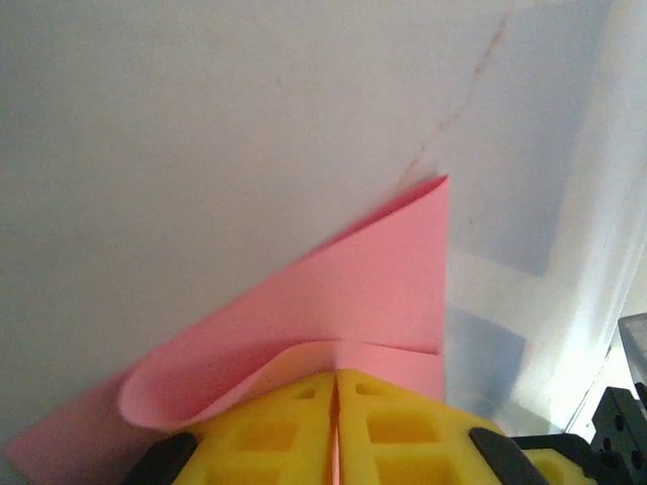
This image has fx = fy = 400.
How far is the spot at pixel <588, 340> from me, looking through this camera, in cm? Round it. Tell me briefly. The camera is separated from the spot at pixel <588, 340> by 40 centimetres.
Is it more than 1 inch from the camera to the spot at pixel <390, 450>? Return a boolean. true
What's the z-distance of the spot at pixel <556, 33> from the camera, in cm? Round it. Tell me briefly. The spot at pixel <556, 33> lies at roughly 12 centimetres from the camera.
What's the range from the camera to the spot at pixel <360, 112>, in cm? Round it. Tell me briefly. The distance from the camera to the spot at pixel <360, 112> is 7 centimetres.
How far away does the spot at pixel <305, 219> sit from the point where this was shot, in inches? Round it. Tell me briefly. The spot at pixel <305, 219> appears at a camera distance of 3 inches.
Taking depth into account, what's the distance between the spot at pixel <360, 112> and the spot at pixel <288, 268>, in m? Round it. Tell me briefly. Going straight from the spot at pixel <360, 112> to the spot at pixel <288, 268> covers 0.03 metres.
